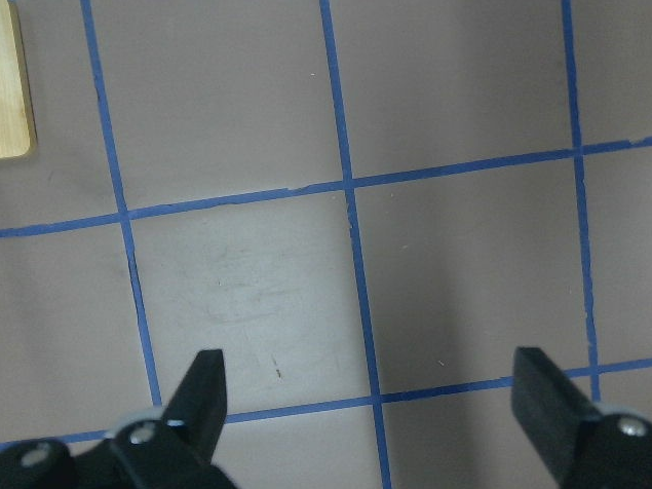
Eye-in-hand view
How far back from the lens is pixel (621, 47), in centimetres? A rough figure will do. 47 cm.
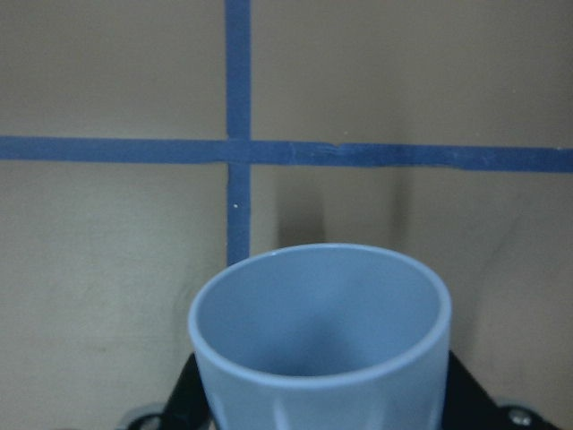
How far back from the lens is pixel (421, 102), in centimetres? A rough figure will do. 17 cm.
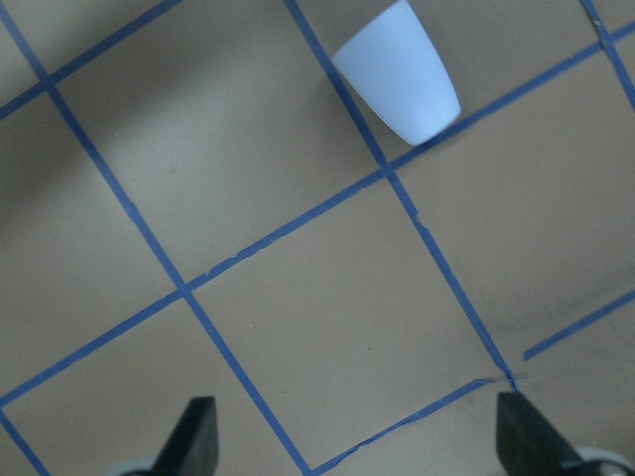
How far back from the lens is pixel (212, 111), in centimetres? A rough figure will do. 44 cm.
